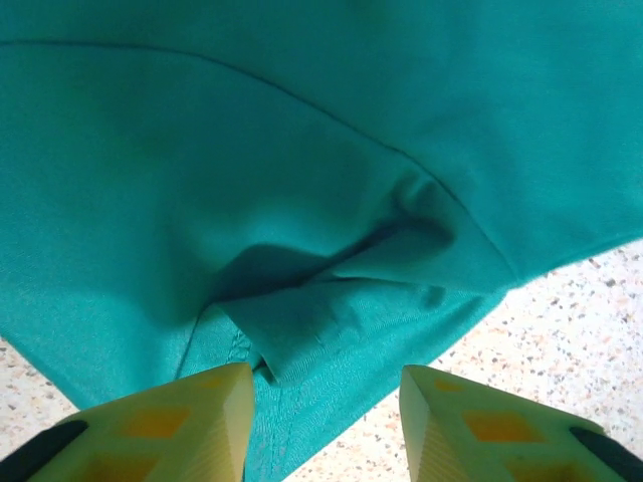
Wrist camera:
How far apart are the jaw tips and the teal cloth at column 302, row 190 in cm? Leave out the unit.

4.9

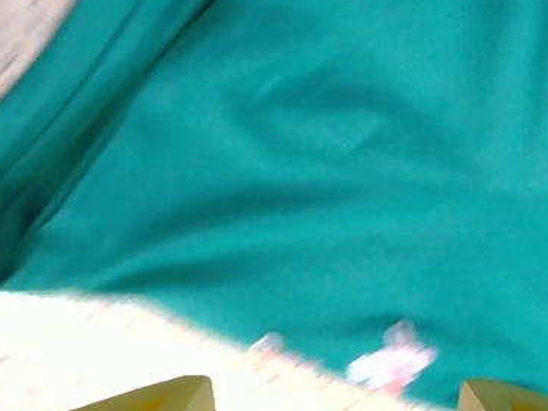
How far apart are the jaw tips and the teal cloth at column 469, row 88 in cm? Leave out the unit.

14.2

